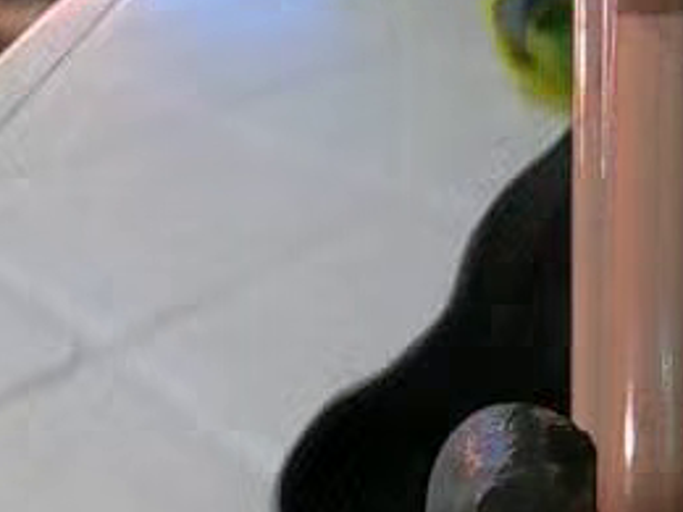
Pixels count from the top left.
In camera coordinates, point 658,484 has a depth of 6.5 centimeters.
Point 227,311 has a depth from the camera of 26.1 centimeters.
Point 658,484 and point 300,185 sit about 26.7 centimeters from each other.
